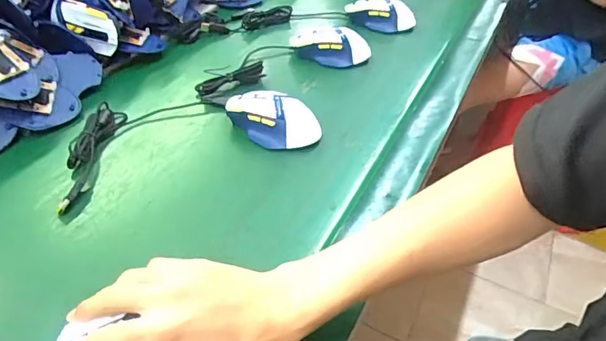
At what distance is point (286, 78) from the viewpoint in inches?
25.73

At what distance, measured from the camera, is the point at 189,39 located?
72.9cm

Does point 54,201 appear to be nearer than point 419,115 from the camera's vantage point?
Yes

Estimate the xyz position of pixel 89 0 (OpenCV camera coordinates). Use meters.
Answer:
(-0.277, -0.221, 0.603)

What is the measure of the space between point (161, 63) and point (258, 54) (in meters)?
0.15

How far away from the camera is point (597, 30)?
1.08 meters

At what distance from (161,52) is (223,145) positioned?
0.735ft

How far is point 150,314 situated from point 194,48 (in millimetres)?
507

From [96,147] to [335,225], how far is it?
27.7 centimetres

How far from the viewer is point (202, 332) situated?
1.000 ft

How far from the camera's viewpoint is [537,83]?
116.4cm

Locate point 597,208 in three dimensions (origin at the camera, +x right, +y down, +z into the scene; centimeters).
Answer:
(20.5, 2.7, 32.4)

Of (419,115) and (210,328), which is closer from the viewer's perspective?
(210,328)

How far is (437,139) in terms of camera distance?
55.4 cm

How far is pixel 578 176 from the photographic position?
31.6 centimetres

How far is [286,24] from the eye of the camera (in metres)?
0.78

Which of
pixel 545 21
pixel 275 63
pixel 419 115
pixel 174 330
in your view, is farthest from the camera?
pixel 545 21

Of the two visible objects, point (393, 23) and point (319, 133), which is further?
point (393, 23)

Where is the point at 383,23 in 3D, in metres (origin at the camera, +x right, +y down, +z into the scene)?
(0.136, -0.249, 0.786)

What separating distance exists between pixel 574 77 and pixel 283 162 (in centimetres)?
96.2

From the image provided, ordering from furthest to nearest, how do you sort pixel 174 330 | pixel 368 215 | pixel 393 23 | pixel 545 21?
pixel 545 21 > pixel 393 23 > pixel 368 215 > pixel 174 330

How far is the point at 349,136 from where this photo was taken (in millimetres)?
573

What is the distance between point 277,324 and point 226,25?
565 mm
